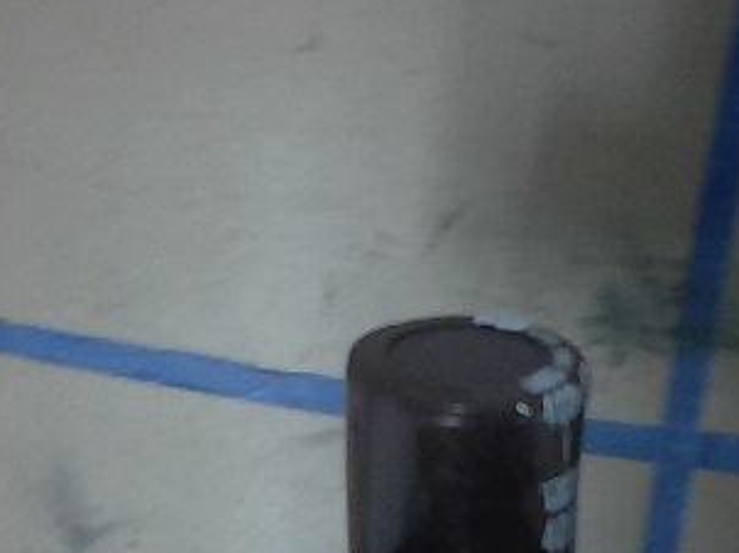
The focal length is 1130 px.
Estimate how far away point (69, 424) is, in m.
0.329
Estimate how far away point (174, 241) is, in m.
0.316
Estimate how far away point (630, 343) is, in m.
0.301
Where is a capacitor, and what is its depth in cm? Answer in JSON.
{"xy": [463, 407], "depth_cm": 12.5}
